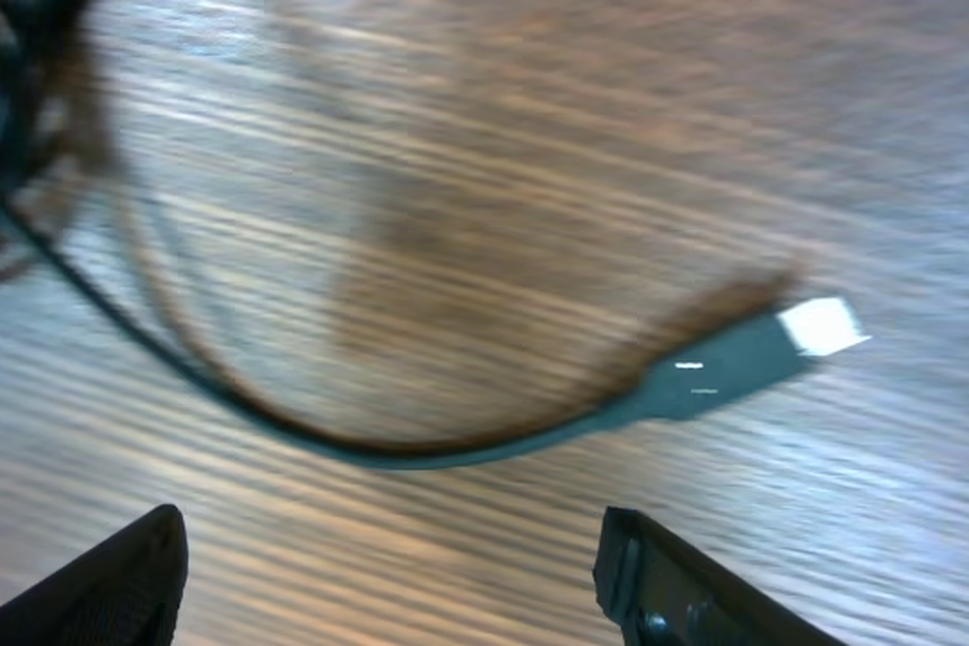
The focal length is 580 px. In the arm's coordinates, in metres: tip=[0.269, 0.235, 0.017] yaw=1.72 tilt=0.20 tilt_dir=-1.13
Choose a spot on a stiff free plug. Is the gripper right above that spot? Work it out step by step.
Stiff free plug: pixel (749, 350)
Where the gripper would land: (430, 423)
Error right in the image ≈ 0.053 m
Error up in the image ≈ 0.027 m
Image right, in the arm's axes = (cos(yaw), sin(yaw)) = (cos(1.72), sin(1.72)) = (-0.149, 0.989)
Image up, in the arm's axes = (-sin(yaw), cos(yaw)) = (-0.989, -0.149)
Move = error right * image right + error up * image up = 0.053 * (-0.149, 0.989) + 0.027 * (-0.989, -0.149) = (-0.035, 0.048) m
Goal = tip + move = (0.269, 0.235) + (-0.035, 0.048) = (0.234, 0.283) m
Distance to move = sqrt((-0.035)^2 + 0.048^2) = 0.059 m
Lined up (within 0.02 m)? 0.059 >= 0.02, so no
